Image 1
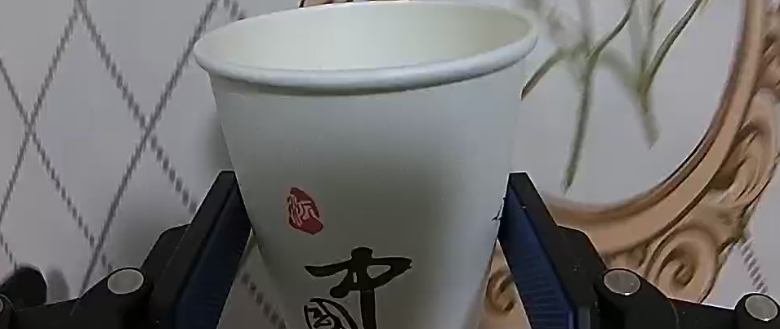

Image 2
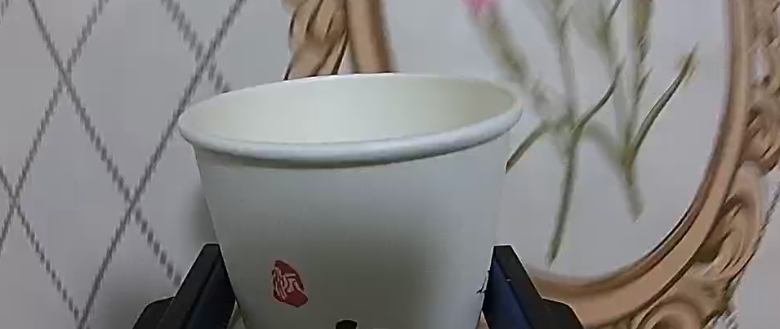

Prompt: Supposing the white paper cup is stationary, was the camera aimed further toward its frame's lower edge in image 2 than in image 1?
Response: no

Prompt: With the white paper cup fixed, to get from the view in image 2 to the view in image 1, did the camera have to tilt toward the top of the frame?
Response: no

